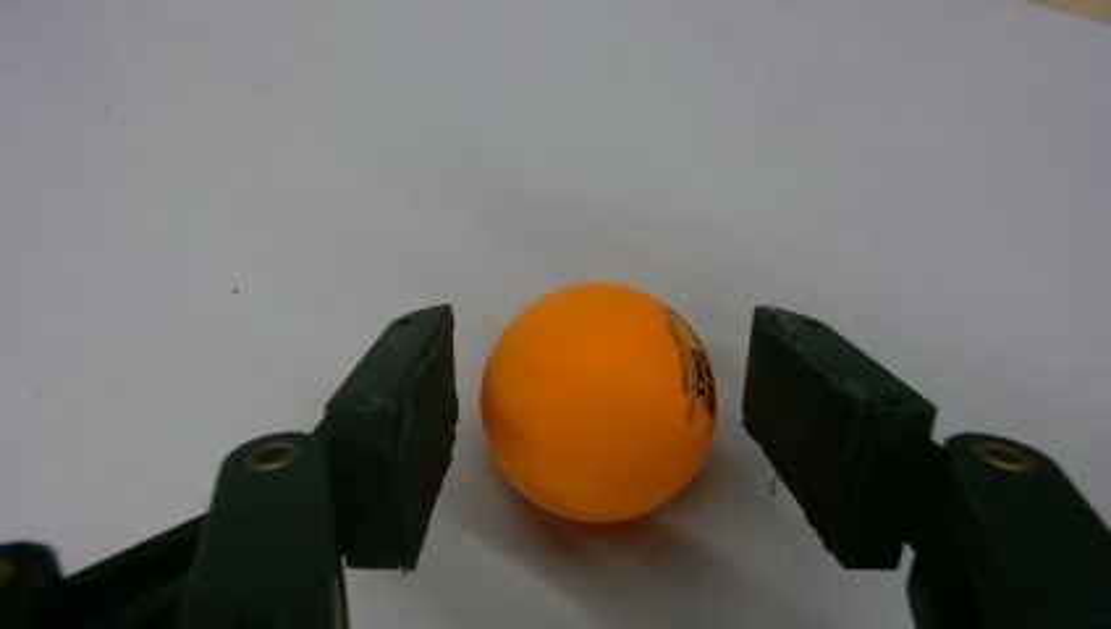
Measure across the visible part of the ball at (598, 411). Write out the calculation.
True size ≈ 3.8 cm
Opposite edges: (598, 284), (598, 522)
Size in the image = 522 - 284 = 238 px
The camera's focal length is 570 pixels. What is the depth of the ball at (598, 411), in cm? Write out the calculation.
Depth = focal length * true size / size in the image = 570 * 3.8 / 238 = 9.1 cm
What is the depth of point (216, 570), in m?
0.05
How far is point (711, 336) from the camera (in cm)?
12.7
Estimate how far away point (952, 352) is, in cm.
12.4
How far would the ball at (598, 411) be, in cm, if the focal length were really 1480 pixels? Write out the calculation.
Depth = focal length * true size / size in the image = 1480 * 3.8 / 238 = 23.6 cm
